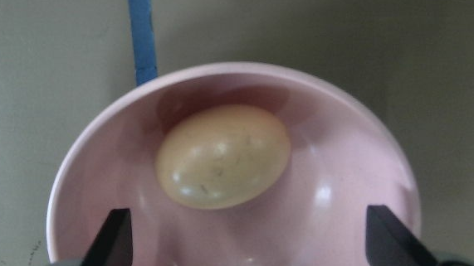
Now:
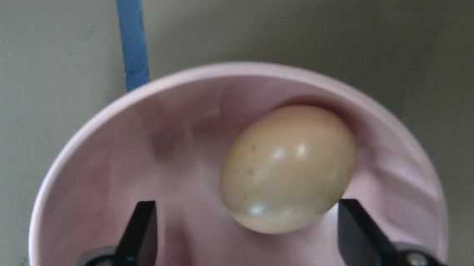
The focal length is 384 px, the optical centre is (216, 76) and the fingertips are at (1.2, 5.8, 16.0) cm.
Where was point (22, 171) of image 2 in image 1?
[40, 158]
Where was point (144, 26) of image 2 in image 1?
[153, 27]
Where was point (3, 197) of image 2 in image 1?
[21, 183]
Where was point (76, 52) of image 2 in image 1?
[91, 50]
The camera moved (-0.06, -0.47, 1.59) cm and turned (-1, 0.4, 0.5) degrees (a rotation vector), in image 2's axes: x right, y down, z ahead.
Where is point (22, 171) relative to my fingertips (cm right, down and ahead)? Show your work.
In image 1: (40, 158)
Lens distortion: small
Without the rotation = (40, 158) rotated by (1, -0.4, -0.5) degrees = (38, 153)
Shift in y = 153 - 171 = -18 px
Pixels from centre = 153 - 76 = 77 px
Depth = (focal length × move down - pixels from centre × move ahead) / shift = (384 × (-0.47) - 77 × 1.59) / (-18) = (-180.48 - 122.43) / (-18) = -302.91 / (-18) = 16.8 cm
Right of the camera = (x - centre x) × depth / focal length = (22 - 216) × 16.8 / 384 = -8.5 cm
Down from the camera = (y - centre y) × depth / focal length = (171 - 76) × 16.8 / 384 = 4.2 cm
From the fingertips = (right, down, depth) - fingertips = (-8.5, 4.2, 16.8) - (1.2, 5.8, 16.0) = (-9.7, -1.6, 0.8) cm
Would closing now pinch that exact spot? no
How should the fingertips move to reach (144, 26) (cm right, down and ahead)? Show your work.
In image 1: (153, 27)
Lens distortion: small
Without the rotation = (153, 27) rotated by (1, -0.4, -0.5) degrees = (150, 21)
Shift in x = 150 - 144 = 6 px, too small to triangulate
Estimated depth ≈ 15.9 cm
Right of the camera = (x - centre x) × depth / focal length = (144 - 216) × 15.9 / 384 = -3.0 cm
Down from the camera = (y - centre y) × depth / focal length = (26 - 76) × 15.9 / 384 = -2.1 cm
From the fingertips = (right, down, depth) - fingertips = (-3.0, -2.1, 15.9) - (1.2, 5.8, 16.0) = (-4.2, -7.9, -0.1) cm
Would closing now pinch that exact spot? no
